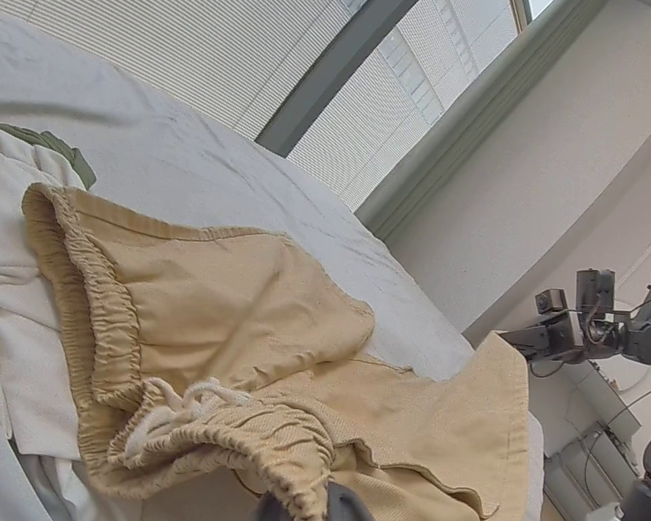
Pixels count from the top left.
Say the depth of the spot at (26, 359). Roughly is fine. About 12 cm.
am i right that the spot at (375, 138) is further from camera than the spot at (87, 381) Yes.
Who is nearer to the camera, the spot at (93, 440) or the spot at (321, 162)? The spot at (93, 440).
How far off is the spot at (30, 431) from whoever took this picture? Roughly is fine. About 11 cm.
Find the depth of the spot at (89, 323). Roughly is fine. About 16 cm.
